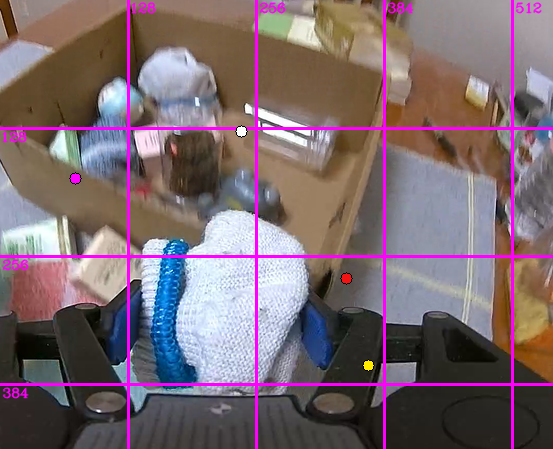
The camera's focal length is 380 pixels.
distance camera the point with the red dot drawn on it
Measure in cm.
31 cm from the camera.

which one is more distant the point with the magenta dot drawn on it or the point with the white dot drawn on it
The point with the white dot drawn on it is further.

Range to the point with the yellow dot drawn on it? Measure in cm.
The depth is 7 cm.

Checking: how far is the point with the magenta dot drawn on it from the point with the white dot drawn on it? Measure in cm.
~22 cm

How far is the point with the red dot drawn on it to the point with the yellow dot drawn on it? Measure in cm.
I get 24 cm.

